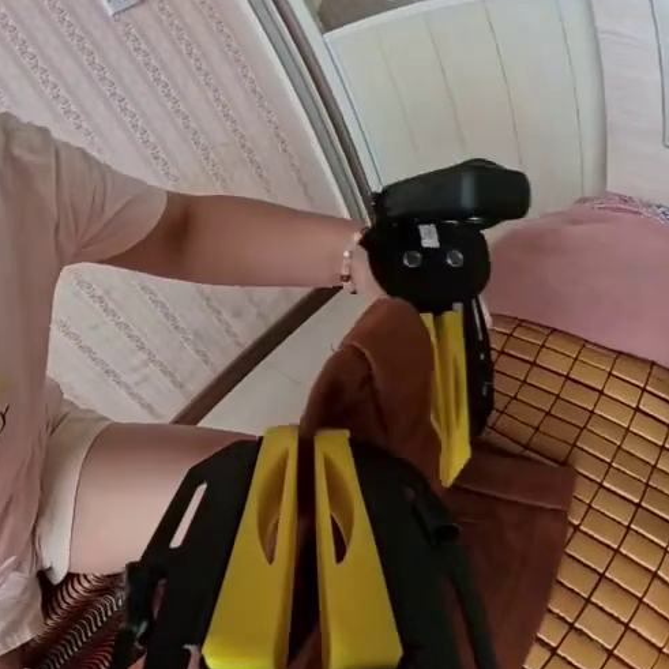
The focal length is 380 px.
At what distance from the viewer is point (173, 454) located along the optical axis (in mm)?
363

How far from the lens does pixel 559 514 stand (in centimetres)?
27.0

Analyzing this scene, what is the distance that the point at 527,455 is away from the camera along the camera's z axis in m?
0.321

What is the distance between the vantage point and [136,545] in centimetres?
34.5

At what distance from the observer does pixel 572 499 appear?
0.280 metres

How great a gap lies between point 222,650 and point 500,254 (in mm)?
534

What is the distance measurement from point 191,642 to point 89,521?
16.34 inches

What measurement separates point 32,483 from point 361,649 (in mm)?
426

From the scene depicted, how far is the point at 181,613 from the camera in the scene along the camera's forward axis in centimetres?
5.2

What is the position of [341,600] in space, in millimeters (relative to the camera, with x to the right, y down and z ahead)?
(2, 48, 59)

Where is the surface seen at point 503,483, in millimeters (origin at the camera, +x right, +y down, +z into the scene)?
(150, 122, 299)

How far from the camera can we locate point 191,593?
5.7cm

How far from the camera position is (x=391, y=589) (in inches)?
2.40

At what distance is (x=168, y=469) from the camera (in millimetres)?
354

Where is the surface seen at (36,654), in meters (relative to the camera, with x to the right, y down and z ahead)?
(-0.426, 0.425, 0.301)
